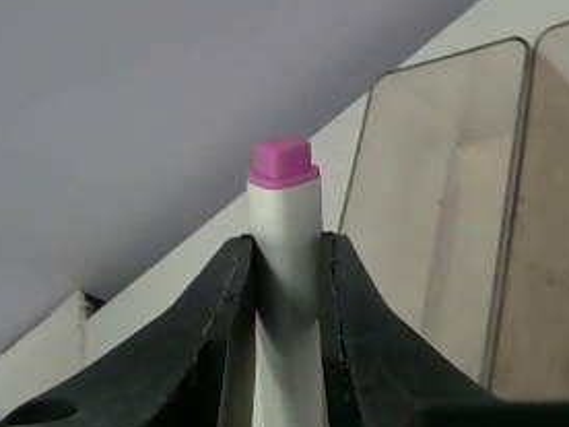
[request] For this photo, is the spot at pixel (x=339, y=58) or the spot at pixel (x=236, y=359) closer to the camera?
[reply] the spot at pixel (x=236, y=359)
[request] So how far away from us is the spot at pixel (x=400, y=7) in this picture? No need to be exact.
[reply] 43 cm
[request] How much further away from here is the spot at pixel (x=409, y=40) than the spot at pixel (x=528, y=77)? No need to be exact.
[reply] 16 cm
[request] In terms of distance to the camera, which is greater: the spot at pixel (x=38, y=211) or the spot at pixel (x=510, y=116)?
[reply] the spot at pixel (x=38, y=211)
[request] How much distance lies between the spot at pixel (x=400, y=7) and the spot at pixel (x=528, y=77), point to point? No need to be exact.
[reply] 16 cm
[request] Estimate how far the spot at pixel (x=38, y=211) lies from the spot at pixel (x=236, y=359) in the physical scene. No need to be exact.
[reply] 44 cm
[request] Straight-line distance, the spot at pixel (x=409, y=40) to the spot at pixel (x=339, y=58)? No need to be exact.
[reply] 4 cm
